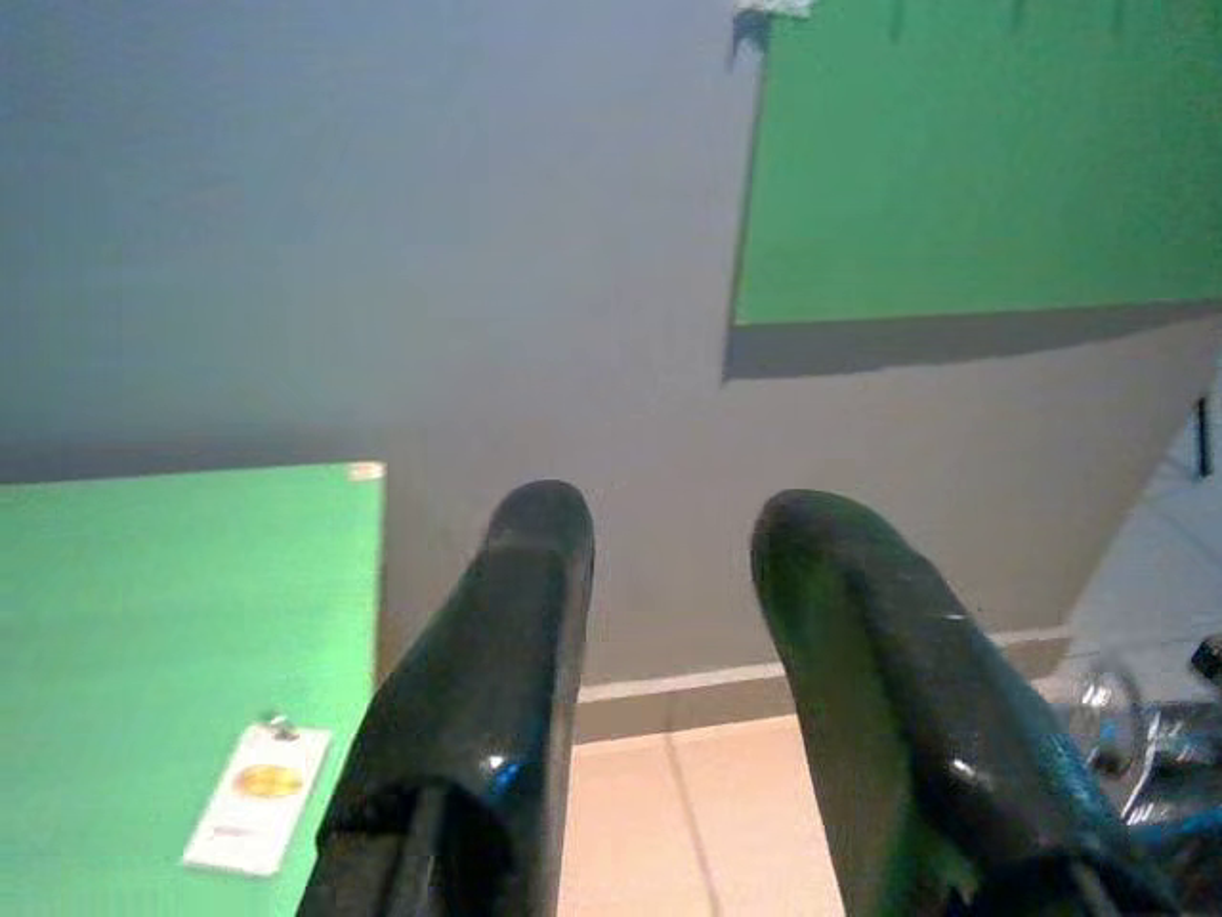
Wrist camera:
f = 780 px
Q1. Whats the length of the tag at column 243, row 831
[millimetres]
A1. about 83 mm

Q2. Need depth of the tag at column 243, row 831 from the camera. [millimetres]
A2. about 429 mm

